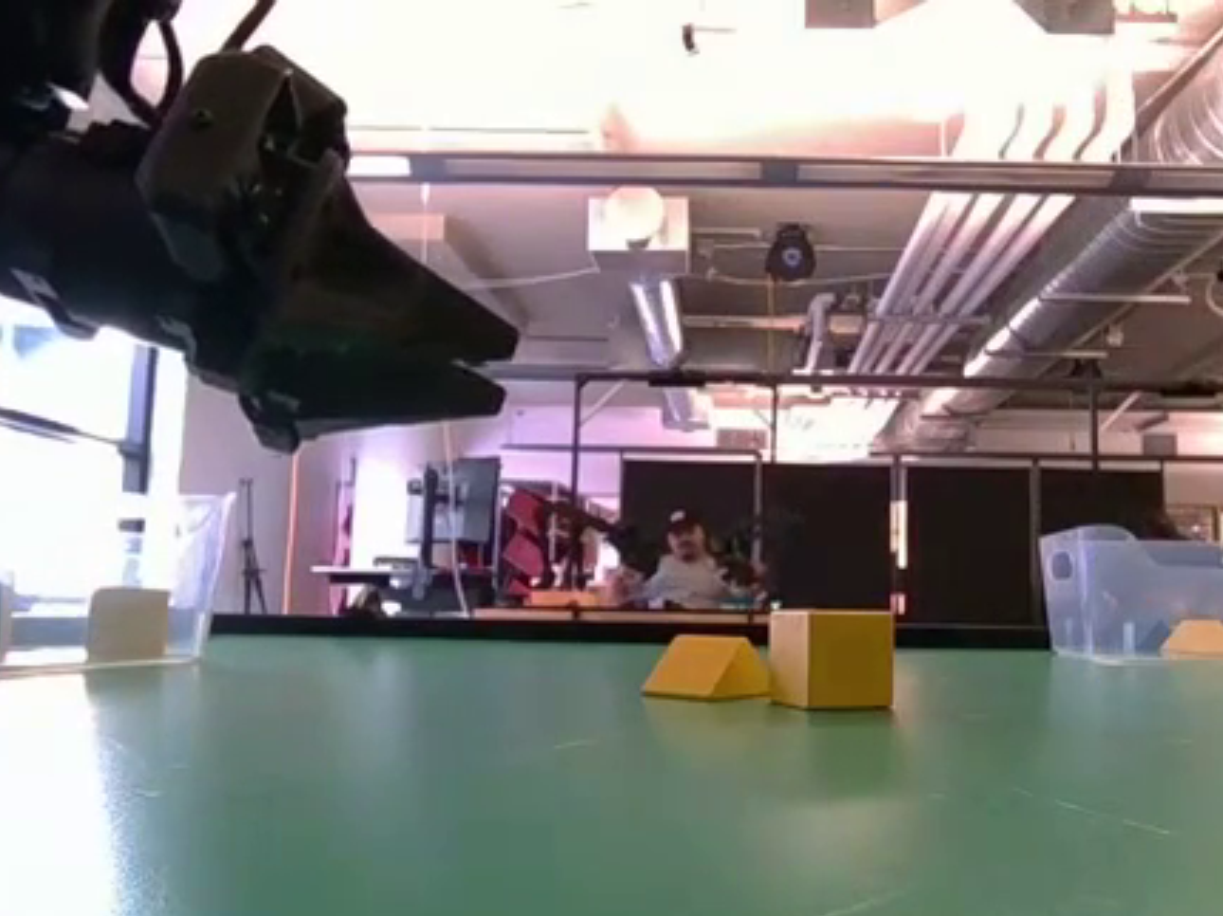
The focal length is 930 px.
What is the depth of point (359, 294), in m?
0.295
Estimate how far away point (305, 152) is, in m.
0.338
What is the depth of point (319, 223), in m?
0.284
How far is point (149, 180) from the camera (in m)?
0.228
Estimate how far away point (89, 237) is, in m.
0.285
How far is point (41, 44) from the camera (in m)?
0.287
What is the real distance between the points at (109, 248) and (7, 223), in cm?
2.8
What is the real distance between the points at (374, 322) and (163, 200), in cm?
7.1
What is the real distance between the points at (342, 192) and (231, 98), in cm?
5.0
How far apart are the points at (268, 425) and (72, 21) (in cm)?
14.3
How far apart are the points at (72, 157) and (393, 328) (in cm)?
11.1
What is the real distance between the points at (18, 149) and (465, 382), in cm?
15.0
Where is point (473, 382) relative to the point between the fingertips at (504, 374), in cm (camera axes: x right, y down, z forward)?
-1.7, 0.0, 2.0
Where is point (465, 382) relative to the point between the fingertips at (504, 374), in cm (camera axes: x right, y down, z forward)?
-2.0, 0.1, 1.9
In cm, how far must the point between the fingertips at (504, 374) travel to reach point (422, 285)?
4.8
